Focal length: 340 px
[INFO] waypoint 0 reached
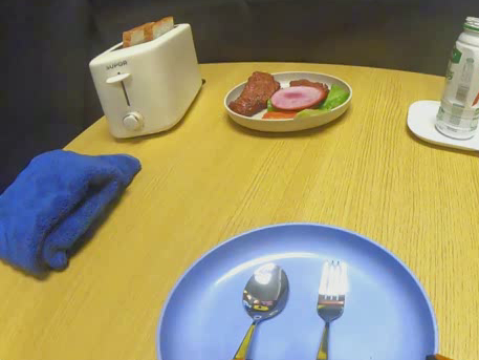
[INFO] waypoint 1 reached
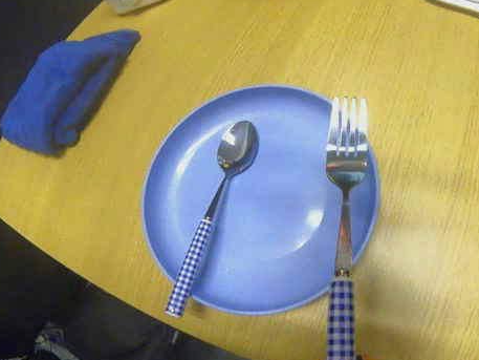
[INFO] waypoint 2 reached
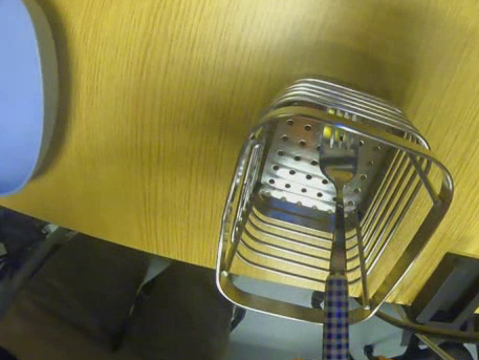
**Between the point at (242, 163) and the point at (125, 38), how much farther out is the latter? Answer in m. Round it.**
0.09 m behind.

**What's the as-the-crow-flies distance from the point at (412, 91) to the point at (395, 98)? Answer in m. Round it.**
I'd say 0.01 m.

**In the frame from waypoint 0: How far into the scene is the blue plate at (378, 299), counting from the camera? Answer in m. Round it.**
Around 0.23 m.

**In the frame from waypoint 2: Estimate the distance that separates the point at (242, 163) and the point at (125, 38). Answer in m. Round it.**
Straight line: 0.16 m.

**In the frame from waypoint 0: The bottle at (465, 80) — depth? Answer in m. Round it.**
0.35 m from the camera.

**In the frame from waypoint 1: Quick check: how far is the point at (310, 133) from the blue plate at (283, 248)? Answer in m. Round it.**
About 0.12 m apart.

